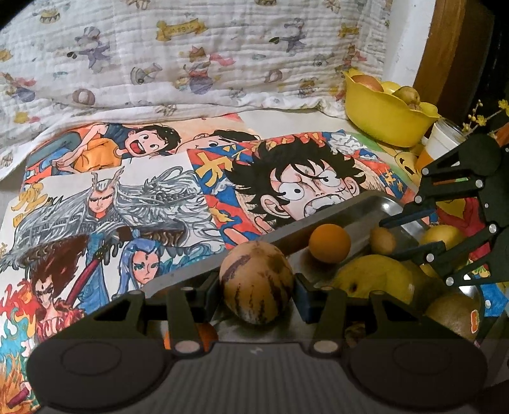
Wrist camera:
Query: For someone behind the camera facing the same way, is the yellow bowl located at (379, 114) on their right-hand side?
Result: yes
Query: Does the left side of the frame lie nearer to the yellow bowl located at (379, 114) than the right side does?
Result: no
